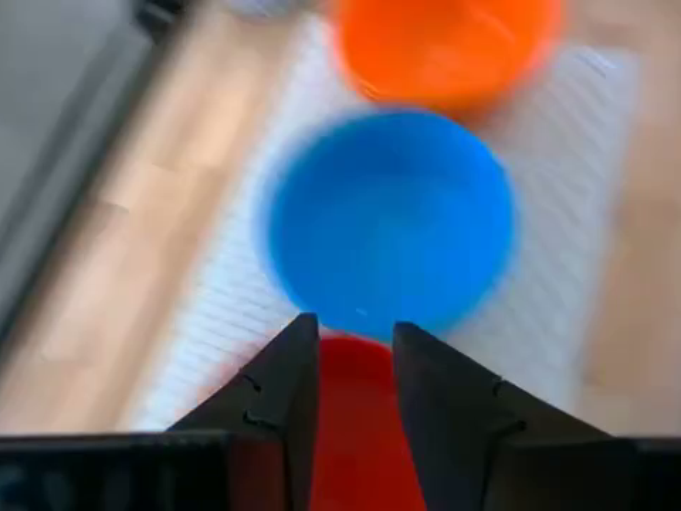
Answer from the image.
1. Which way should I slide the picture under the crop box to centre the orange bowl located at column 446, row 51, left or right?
Left
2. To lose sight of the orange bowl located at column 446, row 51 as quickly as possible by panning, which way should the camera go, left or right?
Left
